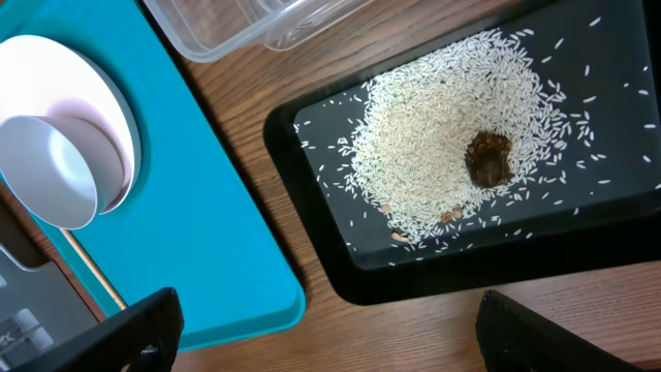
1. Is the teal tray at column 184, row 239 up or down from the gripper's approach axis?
Down
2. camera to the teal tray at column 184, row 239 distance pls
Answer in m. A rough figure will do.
0.38 m
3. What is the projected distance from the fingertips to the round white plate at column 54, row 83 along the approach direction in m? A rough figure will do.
0.28 m
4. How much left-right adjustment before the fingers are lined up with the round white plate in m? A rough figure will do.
Left by 0.28 m
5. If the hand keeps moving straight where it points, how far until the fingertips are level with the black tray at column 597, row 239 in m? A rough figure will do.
0.14 m
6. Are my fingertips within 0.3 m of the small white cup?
No
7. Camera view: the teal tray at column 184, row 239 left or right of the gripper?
Left
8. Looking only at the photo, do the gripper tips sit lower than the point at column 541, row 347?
No
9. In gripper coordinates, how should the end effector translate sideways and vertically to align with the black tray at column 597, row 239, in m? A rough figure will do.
Right by 0.21 m; down by 0.07 m
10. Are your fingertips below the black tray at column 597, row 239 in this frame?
Yes
